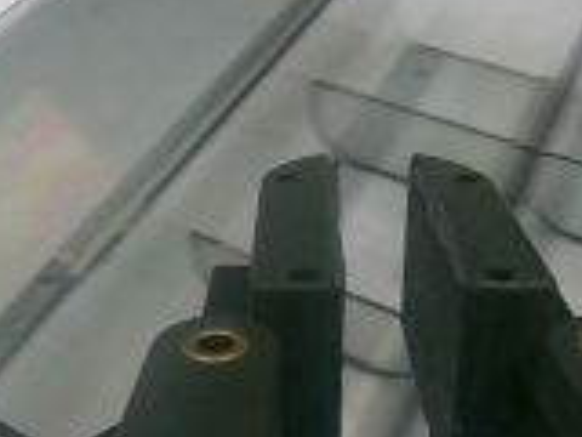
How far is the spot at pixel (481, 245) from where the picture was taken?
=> around 8.4 cm
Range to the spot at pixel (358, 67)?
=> around 24.2 cm
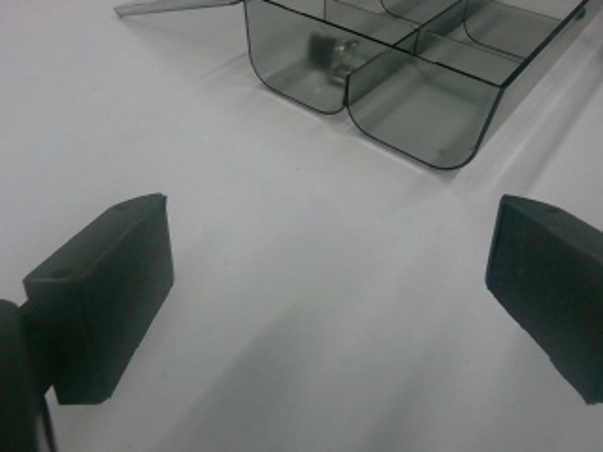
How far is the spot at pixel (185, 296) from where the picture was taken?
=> around 13.2 cm
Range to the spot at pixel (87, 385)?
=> around 6.6 cm
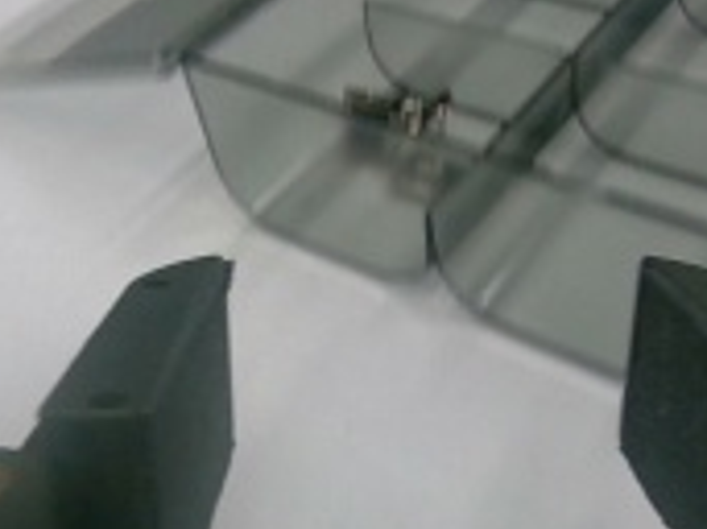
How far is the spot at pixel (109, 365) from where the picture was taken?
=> around 8.2 cm
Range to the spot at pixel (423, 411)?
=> around 17.5 cm
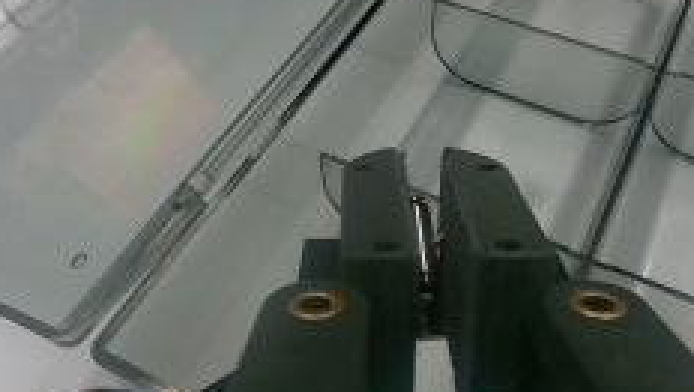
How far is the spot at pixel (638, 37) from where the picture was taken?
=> around 19.4 cm
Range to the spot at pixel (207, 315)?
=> around 14.6 cm
